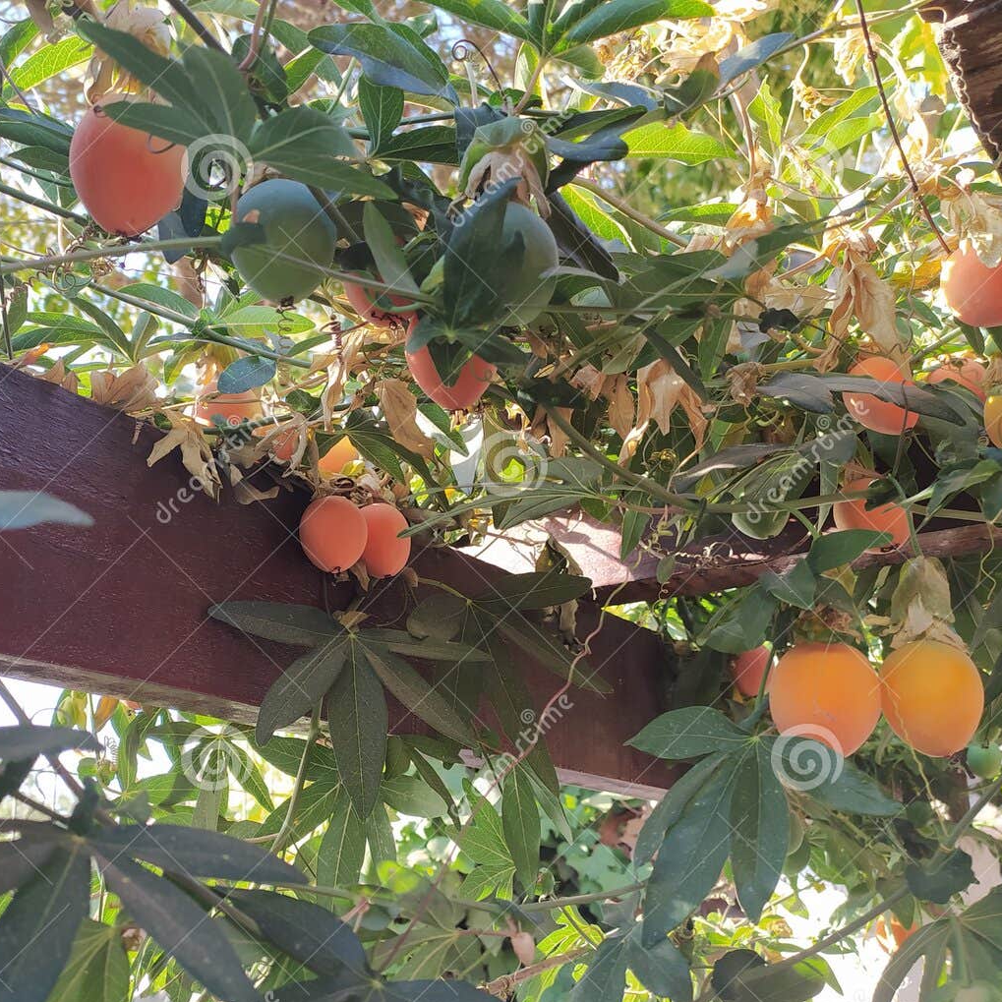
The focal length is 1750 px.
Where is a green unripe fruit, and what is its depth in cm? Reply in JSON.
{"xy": [530, 265], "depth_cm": 61.5}
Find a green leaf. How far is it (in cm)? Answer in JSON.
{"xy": [21, 962], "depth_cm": 48.9}
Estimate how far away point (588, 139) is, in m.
0.668
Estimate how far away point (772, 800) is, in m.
0.742
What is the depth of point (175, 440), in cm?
76.2
